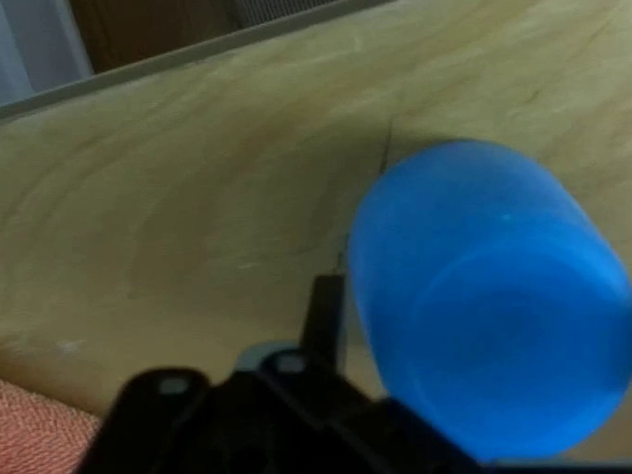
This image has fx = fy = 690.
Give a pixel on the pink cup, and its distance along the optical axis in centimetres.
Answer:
not in view
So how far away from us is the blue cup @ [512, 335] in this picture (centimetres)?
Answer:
14.5
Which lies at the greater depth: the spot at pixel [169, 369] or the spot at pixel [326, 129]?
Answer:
spot at pixel [326, 129]
